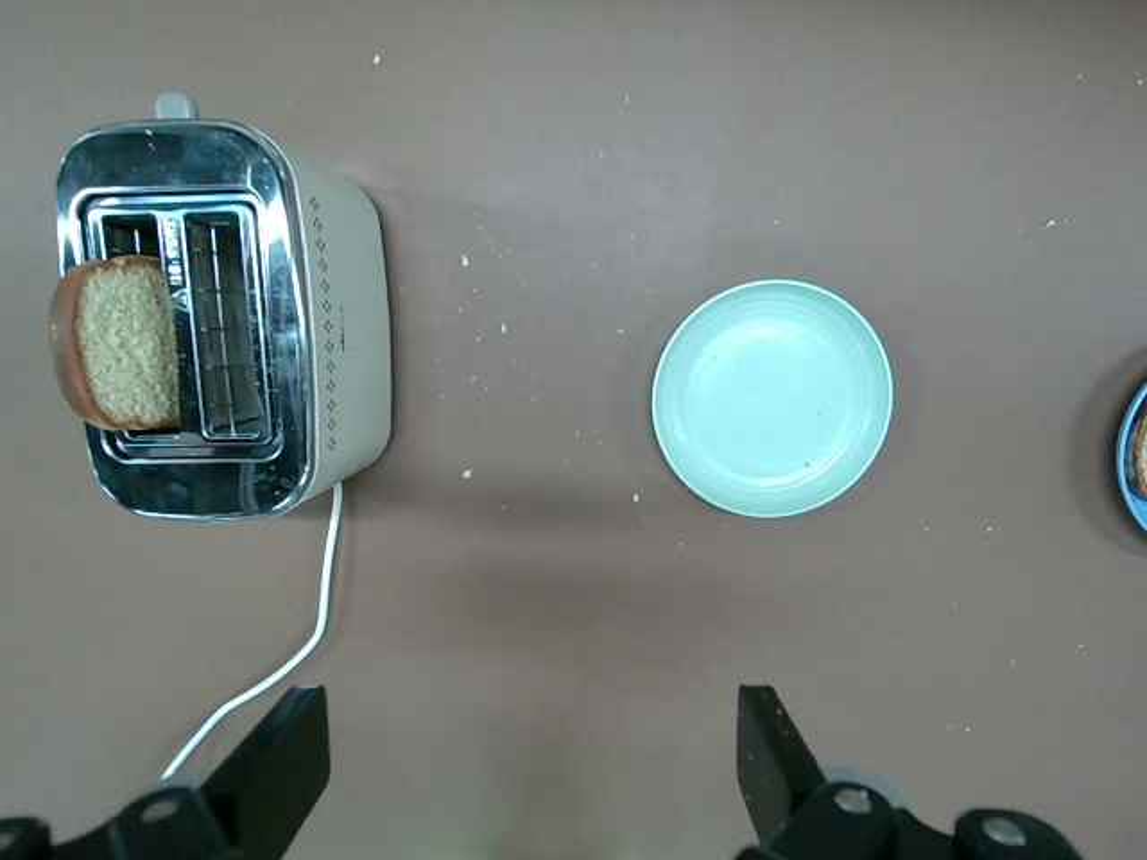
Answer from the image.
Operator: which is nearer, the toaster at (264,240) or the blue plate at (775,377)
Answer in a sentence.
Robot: Comparing the toaster at (264,240) with the blue plate at (775,377), the nearer to the camera is the toaster.
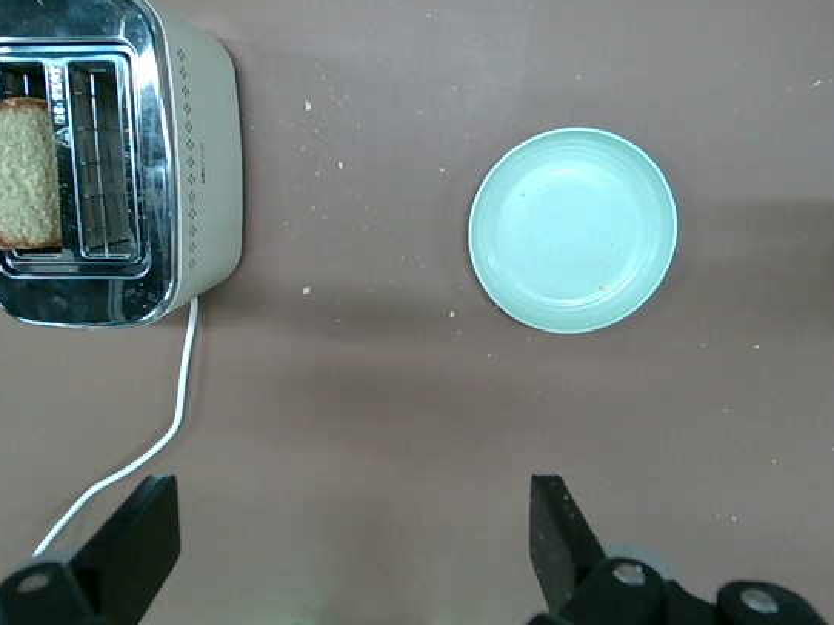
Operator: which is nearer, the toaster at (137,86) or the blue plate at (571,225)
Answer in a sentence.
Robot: Comparing the toaster at (137,86) with the blue plate at (571,225), the nearer to the camera is the toaster.
